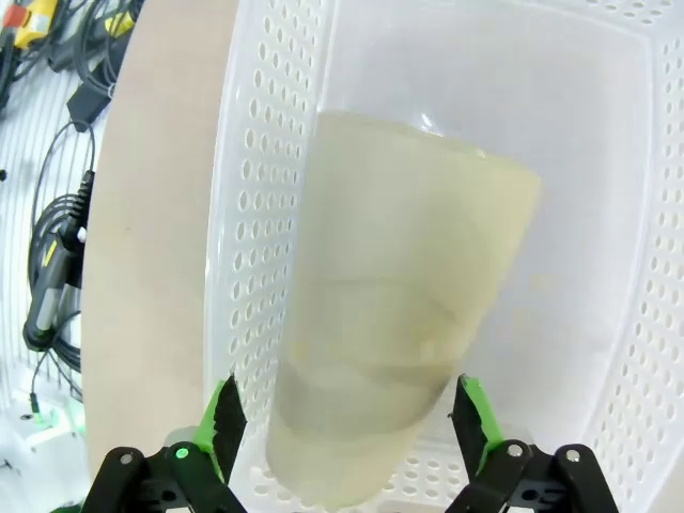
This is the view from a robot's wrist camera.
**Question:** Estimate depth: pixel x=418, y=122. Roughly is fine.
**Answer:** I'd estimate 0.20 m.

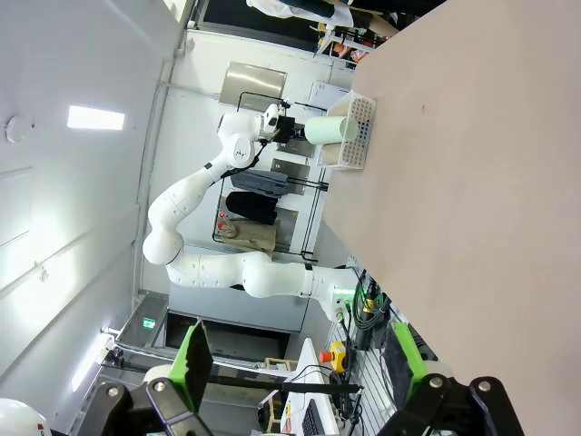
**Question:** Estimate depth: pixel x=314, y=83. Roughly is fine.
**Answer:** I'd estimate 3.76 m.

